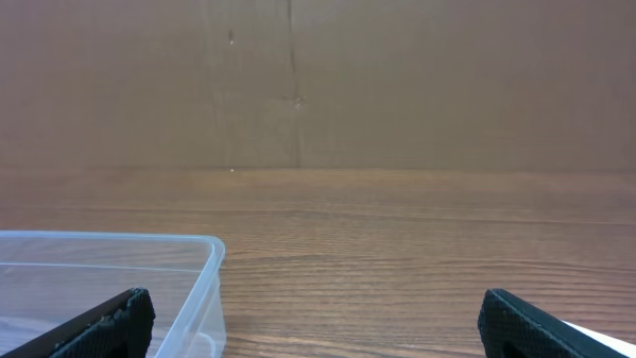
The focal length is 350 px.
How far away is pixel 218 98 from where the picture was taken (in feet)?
1.997

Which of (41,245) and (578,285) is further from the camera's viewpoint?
(578,285)

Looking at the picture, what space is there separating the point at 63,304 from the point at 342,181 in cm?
41.4

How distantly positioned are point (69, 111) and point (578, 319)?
0.826m

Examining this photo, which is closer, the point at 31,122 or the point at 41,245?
the point at 41,245

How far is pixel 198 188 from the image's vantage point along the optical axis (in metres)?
0.588

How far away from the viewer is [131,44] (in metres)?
0.582

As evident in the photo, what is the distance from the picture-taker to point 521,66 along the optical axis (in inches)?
21.35

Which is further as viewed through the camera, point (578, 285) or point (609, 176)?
point (609, 176)

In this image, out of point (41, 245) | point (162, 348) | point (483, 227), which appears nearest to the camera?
point (162, 348)

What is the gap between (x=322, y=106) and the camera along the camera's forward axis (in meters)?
0.598

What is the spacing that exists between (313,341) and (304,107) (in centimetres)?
40.2

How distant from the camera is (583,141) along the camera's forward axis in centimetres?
58.1

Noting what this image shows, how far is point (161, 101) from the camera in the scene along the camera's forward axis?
2.037ft

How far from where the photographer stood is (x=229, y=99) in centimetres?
60.8

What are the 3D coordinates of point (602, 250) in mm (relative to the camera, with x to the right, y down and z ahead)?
(330, 83, 402)

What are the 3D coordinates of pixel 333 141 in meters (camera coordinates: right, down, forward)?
(0.029, -0.067, 0.624)

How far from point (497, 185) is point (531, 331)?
54.4cm

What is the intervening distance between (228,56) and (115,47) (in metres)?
0.202

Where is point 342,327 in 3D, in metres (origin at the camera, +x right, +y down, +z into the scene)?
(0.022, 0.137, 0.315)

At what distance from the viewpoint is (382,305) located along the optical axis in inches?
13.29

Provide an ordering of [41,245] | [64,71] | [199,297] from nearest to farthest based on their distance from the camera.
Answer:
[199,297] < [41,245] < [64,71]

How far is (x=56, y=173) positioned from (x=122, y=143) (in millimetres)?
157
